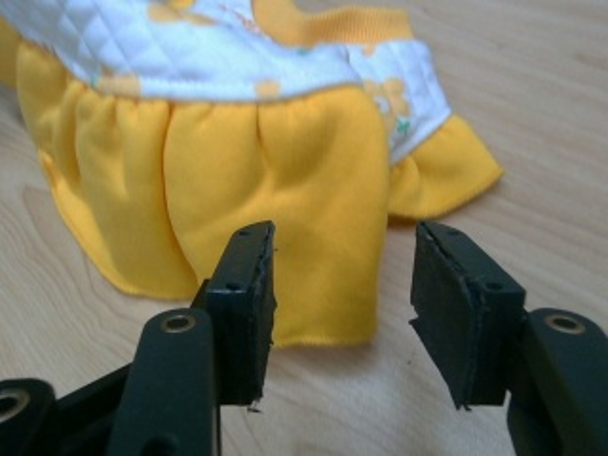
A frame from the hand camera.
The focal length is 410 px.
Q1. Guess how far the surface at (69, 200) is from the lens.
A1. The camera is 18.6 cm from the surface at (69, 200).

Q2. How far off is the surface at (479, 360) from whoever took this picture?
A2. Somewhere near 7.3 cm.

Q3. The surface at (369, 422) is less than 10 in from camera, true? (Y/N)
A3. Y.

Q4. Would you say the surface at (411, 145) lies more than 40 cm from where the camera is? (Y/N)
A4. N.

